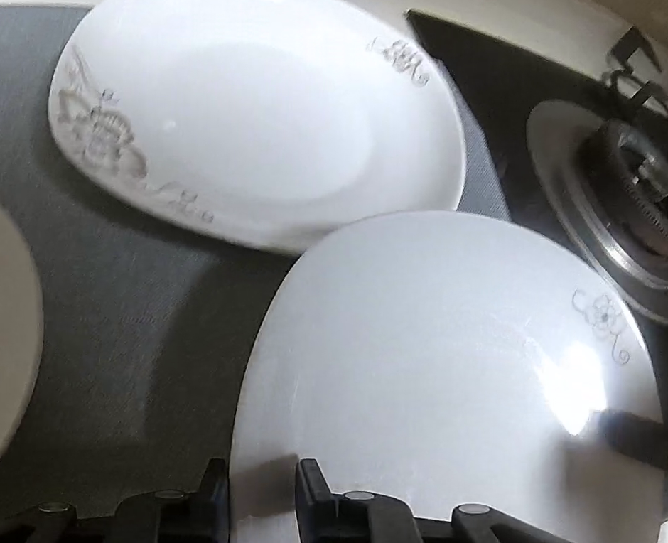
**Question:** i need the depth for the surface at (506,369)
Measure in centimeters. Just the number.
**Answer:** 21.1

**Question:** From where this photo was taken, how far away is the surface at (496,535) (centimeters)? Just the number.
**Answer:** 8.4

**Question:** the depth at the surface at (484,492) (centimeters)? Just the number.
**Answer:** 18.8

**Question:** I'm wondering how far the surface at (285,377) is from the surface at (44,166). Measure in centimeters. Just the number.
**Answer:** 15.3

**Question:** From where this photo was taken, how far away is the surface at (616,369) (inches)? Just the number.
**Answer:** 8.6

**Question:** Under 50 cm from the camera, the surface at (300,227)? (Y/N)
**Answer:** Y

